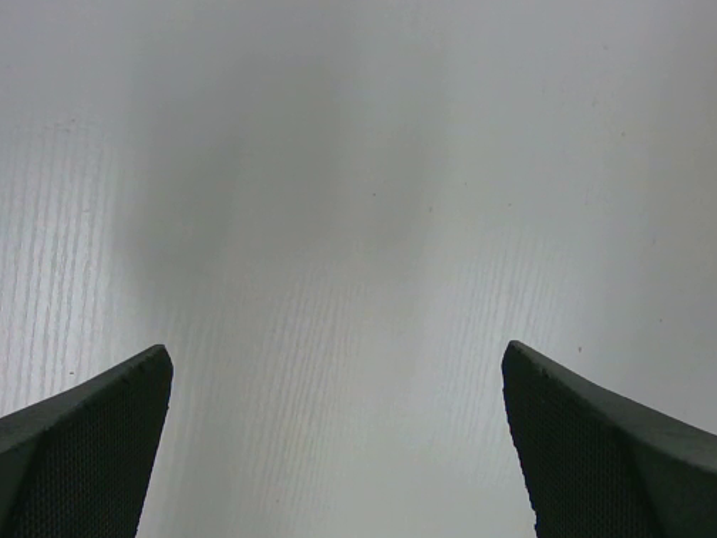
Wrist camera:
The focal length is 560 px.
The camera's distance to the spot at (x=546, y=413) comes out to one hundred sixteen millimetres.
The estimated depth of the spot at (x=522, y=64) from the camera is three hundred twenty-four millimetres.
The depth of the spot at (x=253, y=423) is two hundred ninety-five millimetres.
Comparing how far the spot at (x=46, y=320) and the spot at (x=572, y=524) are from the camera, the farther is the spot at (x=46, y=320).
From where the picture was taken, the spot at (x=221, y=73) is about two hundred sixty-eight millimetres away.
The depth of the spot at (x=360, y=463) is three hundred nineteen millimetres.
